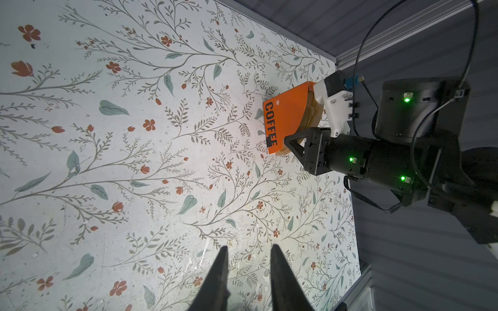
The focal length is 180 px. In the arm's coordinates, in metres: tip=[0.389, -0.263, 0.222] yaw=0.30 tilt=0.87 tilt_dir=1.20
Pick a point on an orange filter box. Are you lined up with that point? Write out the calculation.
Orange filter box: at (293, 110)
Spot straight below the gripper: (163, 214)
Offset right in the picture ~ 0.200 m
Offset up in the picture ~ 0.172 m
Picture right, in the arm's axes = (cos(yaw), sin(yaw)) = (cos(0.30), sin(0.30)) = (0.955, 0.296)
Picture up, in the arm's axes = (-sin(yaw), cos(yaw)) = (-0.296, 0.955)
Move = offset right * picture right + offset up * picture up = 0.200 * (0.955, 0.296) + 0.172 * (-0.296, 0.955) = (0.140, 0.223) m
New position = tip + move = (0.389, -0.263) + (0.140, 0.223) = (0.529, -0.040) m
Length of the move = sqrt(0.140**2 + 0.223**2) = 0.263 m
Lined up (within 0.02 m)? 0.263 >= 0.02, so no
